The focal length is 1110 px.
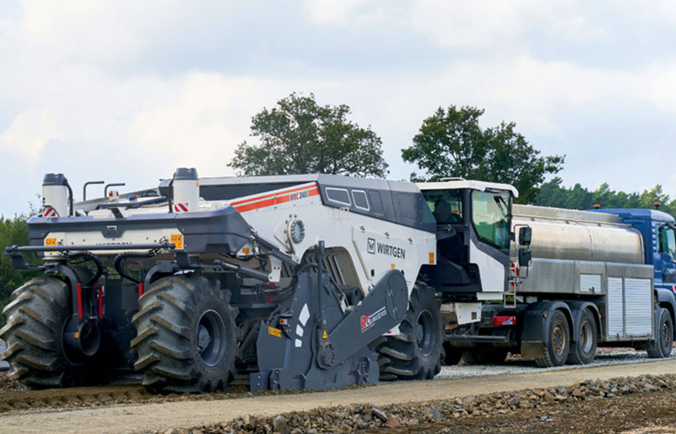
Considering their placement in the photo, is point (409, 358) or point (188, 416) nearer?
point (188, 416)

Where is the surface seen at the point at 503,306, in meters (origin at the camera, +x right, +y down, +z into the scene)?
(3.13, 1.69, 21.09)

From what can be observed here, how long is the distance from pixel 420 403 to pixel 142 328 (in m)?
3.30

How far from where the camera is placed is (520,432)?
11.1 m

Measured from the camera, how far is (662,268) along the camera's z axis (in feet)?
87.4

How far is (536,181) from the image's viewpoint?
58.4m

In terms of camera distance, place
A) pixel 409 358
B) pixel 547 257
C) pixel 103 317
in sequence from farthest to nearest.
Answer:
pixel 547 257, pixel 409 358, pixel 103 317

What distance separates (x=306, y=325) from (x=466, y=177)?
144ft

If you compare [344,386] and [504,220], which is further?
[504,220]

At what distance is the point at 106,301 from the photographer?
47.7ft

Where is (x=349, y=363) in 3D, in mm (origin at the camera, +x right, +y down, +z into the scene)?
(156, 2075, 15733)

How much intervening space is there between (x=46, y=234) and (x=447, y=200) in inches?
307

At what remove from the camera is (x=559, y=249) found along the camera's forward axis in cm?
2287

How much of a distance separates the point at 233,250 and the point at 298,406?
218 centimetres

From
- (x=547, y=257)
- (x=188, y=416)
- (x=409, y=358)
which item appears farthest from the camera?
(x=547, y=257)

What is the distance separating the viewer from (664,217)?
2654cm

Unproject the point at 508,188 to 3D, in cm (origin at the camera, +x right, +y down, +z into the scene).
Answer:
(313, -53, 2043)

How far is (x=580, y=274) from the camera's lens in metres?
23.2

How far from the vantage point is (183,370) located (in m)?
12.9

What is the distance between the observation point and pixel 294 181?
1513cm

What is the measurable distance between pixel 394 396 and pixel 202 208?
10.9ft

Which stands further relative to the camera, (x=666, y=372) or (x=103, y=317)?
(x=666, y=372)

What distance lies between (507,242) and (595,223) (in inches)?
207
